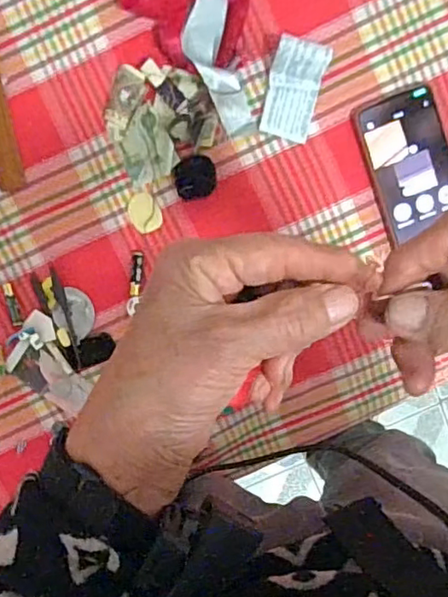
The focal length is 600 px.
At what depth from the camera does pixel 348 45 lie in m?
0.65

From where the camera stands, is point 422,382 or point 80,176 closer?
point 422,382

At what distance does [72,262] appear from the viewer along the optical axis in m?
0.61

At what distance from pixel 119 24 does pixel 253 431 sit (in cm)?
42.0

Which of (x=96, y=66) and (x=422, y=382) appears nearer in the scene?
(x=422, y=382)

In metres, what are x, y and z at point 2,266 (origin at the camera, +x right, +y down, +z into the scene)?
(-0.222, -0.028, 0.599)

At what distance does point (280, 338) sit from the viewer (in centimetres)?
25.6

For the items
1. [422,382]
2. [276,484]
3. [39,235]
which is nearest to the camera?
[422,382]

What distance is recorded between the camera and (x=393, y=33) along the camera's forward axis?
2.150 ft

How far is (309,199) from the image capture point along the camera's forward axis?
2.071 feet

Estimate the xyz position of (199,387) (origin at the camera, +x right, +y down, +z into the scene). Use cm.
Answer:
(-1.1, 3.9, 24.9)

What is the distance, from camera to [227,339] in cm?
24.9

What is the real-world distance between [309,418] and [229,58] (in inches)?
14.31

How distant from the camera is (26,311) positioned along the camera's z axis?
1.955ft

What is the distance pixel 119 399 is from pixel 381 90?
0.50 metres

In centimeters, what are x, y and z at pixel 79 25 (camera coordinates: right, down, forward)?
(-14.1, -25.1, 63.2)

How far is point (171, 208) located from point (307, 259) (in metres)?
0.37

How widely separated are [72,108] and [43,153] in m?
0.05

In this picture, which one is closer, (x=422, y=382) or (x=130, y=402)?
(x=130, y=402)

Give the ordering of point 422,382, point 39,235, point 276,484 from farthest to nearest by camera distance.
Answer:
point 276,484 > point 39,235 > point 422,382

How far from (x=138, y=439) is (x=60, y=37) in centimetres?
50.1

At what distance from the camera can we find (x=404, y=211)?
24.98 inches

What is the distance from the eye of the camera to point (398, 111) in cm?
64.3
